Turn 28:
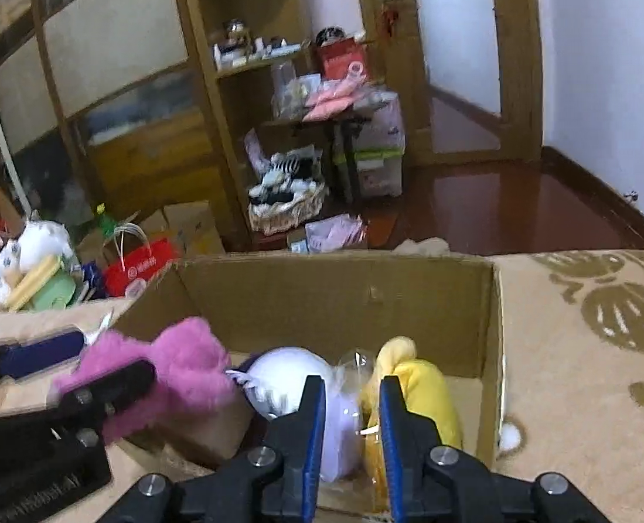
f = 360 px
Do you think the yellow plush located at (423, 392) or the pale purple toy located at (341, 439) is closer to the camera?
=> pale purple toy
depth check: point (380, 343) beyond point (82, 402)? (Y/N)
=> Y.
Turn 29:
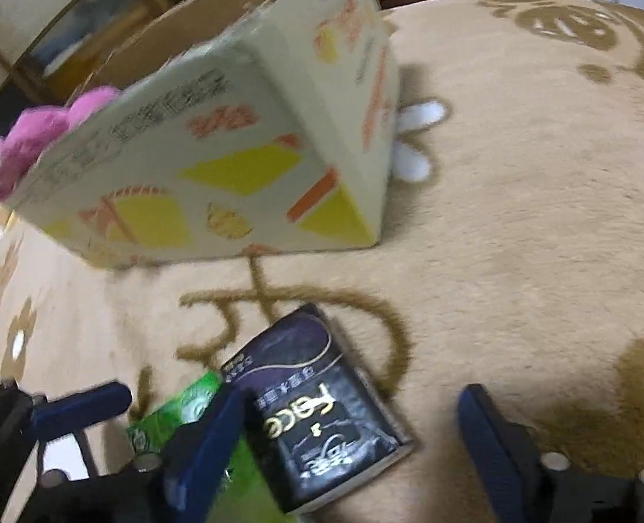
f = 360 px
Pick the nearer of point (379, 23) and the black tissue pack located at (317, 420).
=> black tissue pack located at (317, 420)
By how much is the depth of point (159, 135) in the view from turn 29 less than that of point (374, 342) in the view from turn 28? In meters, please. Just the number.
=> 0.139
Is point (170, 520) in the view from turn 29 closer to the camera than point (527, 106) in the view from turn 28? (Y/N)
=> Y.
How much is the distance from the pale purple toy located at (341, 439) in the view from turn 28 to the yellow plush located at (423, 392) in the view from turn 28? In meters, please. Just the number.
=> 0.048
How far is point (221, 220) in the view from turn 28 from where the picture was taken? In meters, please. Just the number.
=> 1.454
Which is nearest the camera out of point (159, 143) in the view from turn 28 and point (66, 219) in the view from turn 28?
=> point (159, 143) in the view from turn 28
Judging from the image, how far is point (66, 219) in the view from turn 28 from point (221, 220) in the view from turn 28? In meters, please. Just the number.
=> 0.956
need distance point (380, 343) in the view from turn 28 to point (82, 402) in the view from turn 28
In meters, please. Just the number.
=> 0.197
